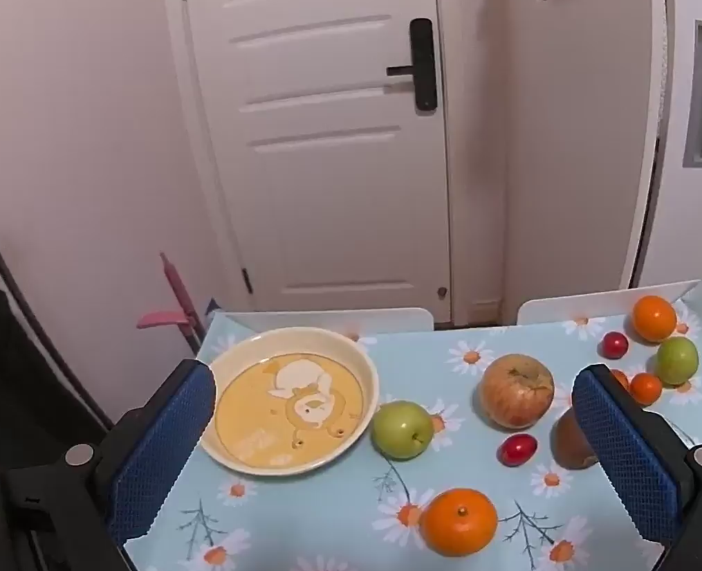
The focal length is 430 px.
Where along the depth axis is the point at [86, 151], counting from the camera?
=> 79.9 cm
Along the viewing direction, how far away is the point at [575, 542]?
=> 26.4 cm
How far would I have to move to get from the point at [612, 494] to the point at [395, 123] in a straight line?
=> 112.7 cm
distance camera the point at [363, 75]
=> 111.8 cm
Along the viewing direction, how far away is the point at [612, 494]?
=> 28.9 cm
